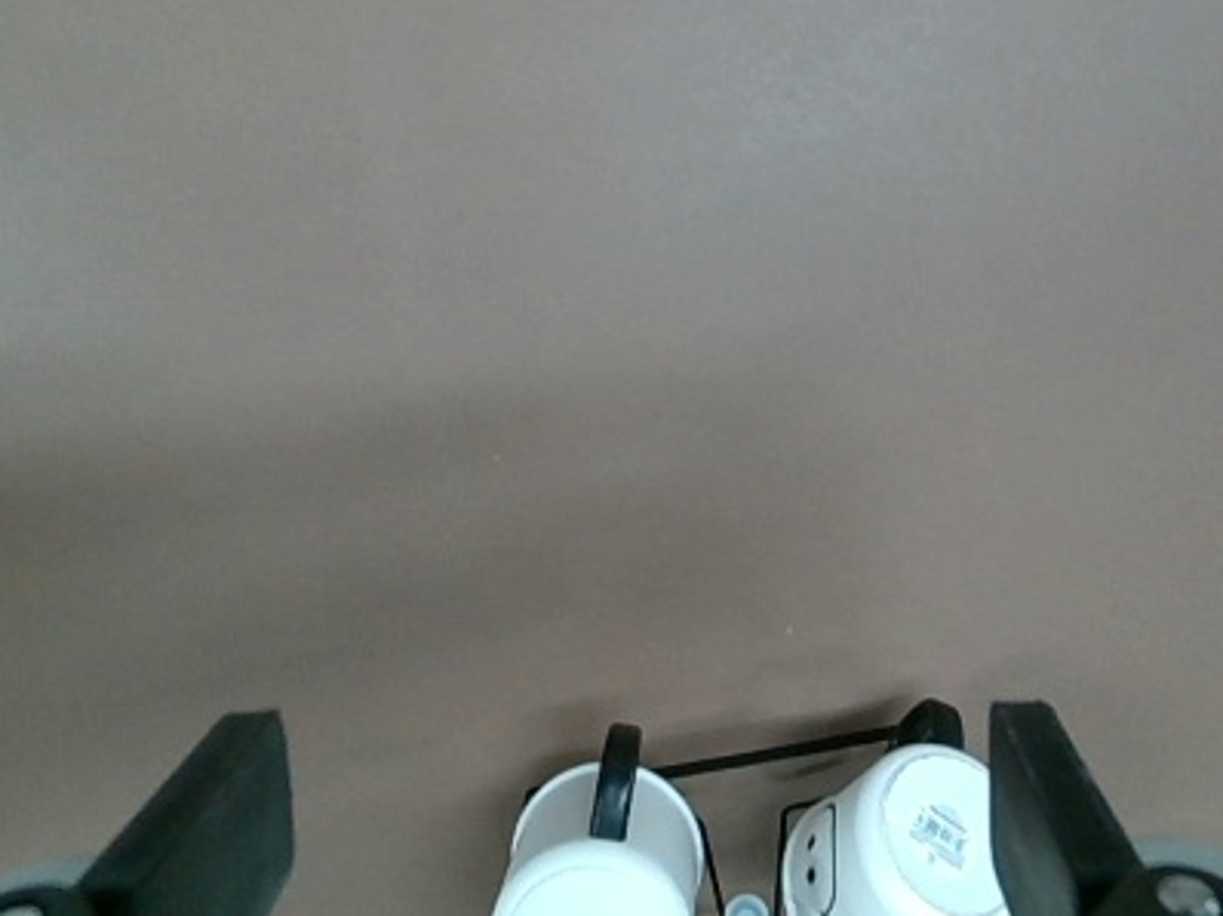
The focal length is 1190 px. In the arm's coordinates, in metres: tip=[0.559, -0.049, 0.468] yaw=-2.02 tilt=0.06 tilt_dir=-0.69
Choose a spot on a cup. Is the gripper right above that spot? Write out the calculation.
Cup: pixel (606, 856)
Going straight down, the gripper lands at: (679, 357)
Gap right in the image ~ -0.033 m
Gap up in the image ~ -0.205 m
Image right, in the arm's axes = (cos(yaw), sin(yaw)) = (cos(-2.02), sin(-2.02)) = (-0.434, -0.901)
Image up, in the arm's axes = (-sin(yaw), cos(yaw)) = (0.901, -0.434)
Move = gap right * image right + gap up * image up = -0.033 * (-0.434, -0.901) + (-0.205) * (0.901, -0.434) = (-0.170, 0.119) m
Goal = tip + move = (0.559, -0.049) + (-0.170, 0.119) = (0.389, 0.070) m
Distance to move = sqrt((-0.170)**2 + 0.119**2) = 0.208 m
Lined up (within 0.02 m)? 0.208 >= 0.02, so no
